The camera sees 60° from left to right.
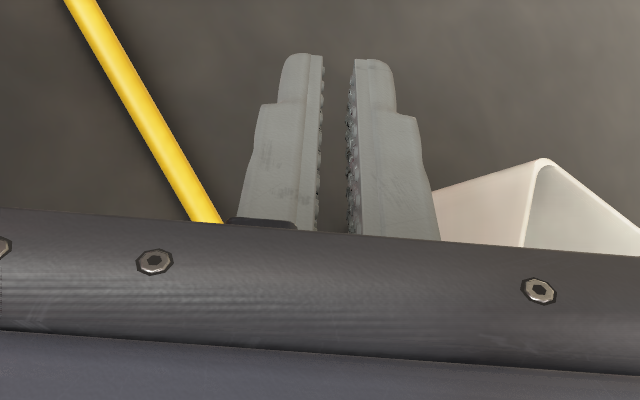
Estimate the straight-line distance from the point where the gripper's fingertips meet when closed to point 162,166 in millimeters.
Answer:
114

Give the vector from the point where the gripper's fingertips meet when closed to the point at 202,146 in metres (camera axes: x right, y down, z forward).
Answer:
(-0.060, 0.007, 0.105)

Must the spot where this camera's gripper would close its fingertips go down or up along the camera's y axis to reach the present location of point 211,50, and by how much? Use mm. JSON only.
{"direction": "up", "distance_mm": 42}

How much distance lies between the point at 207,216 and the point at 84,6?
10.3 centimetres

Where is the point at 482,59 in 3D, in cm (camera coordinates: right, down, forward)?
(11.2, -9.7, 38.6)

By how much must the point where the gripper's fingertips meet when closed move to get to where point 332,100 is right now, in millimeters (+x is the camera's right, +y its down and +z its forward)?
(3, -23, 151)

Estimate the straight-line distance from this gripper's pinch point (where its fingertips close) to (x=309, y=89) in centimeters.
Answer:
2.4

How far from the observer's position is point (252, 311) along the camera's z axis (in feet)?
0.22

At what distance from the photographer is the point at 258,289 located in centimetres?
7.0

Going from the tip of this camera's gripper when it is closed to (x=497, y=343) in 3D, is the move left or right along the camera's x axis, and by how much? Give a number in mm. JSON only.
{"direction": "right", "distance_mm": 17}

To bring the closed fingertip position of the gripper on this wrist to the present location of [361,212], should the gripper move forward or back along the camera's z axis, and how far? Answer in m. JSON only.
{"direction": "back", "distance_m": 0.056}

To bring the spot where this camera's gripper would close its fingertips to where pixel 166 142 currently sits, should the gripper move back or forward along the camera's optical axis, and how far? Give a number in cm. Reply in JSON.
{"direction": "forward", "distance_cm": 8.3}

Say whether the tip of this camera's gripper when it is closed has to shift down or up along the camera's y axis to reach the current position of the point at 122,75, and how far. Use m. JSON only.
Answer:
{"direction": "up", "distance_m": 0.021}

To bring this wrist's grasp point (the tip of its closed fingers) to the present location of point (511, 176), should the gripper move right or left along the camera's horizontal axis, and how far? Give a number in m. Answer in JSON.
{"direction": "right", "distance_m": 0.067}

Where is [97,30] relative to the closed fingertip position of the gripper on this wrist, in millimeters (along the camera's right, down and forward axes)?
(-99, -40, 78)

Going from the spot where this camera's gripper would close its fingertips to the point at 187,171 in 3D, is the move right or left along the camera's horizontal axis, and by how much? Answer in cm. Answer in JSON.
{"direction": "left", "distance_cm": 6.3}

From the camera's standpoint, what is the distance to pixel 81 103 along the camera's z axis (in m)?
0.24

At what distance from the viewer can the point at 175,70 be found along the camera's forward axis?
266 mm
